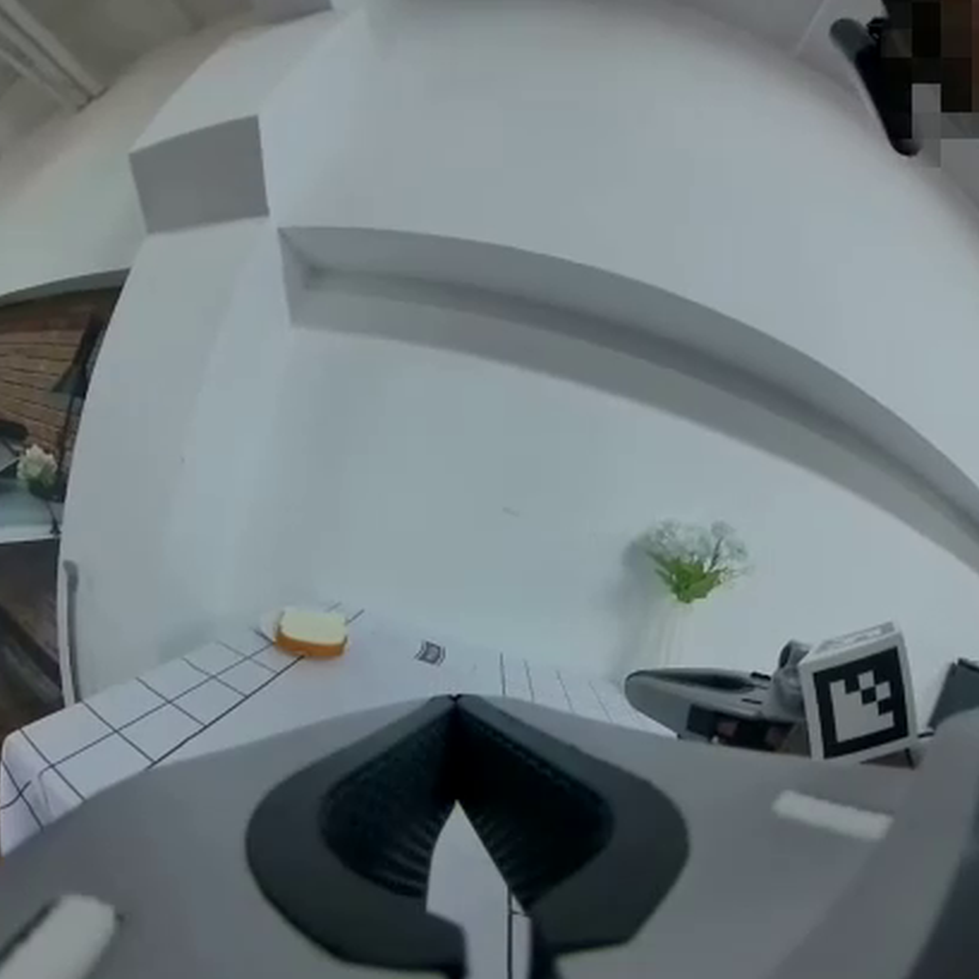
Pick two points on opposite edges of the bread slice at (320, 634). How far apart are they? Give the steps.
Real size ≈ 10.4 cm
Edge pixels: (279, 630), (346, 638)
Size in pixels = √((346 - 279)² + (638 - 630)²) = 67 px
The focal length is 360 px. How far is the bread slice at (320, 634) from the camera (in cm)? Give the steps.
Depth = focal length × real size / size in pixels = 360 × 10.4 / 67 = 55.9 cm
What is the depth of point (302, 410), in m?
0.739
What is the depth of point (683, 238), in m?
0.517
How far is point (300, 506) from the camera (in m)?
0.747
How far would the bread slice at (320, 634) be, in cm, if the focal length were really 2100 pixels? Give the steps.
Depth = focal length × real size / size in pixels = 2100 × 10.4 / 67 = 326.0 cm
